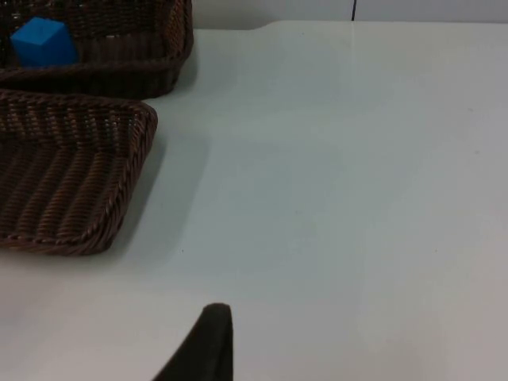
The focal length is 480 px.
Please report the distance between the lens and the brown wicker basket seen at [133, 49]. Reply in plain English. Somewhere near 0.667 meters.
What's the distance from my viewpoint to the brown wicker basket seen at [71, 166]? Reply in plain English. Depth: 0.531 meters.
